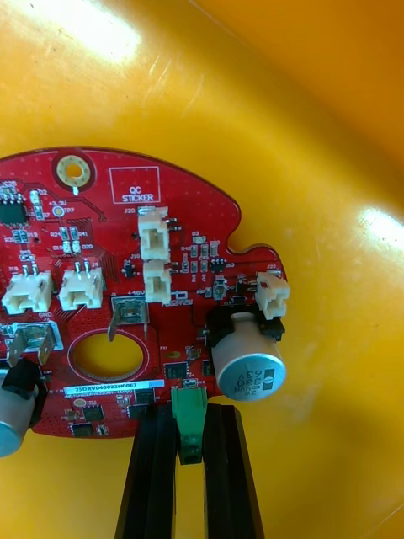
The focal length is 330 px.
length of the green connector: 24 mm
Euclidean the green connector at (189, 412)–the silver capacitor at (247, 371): 25 mm
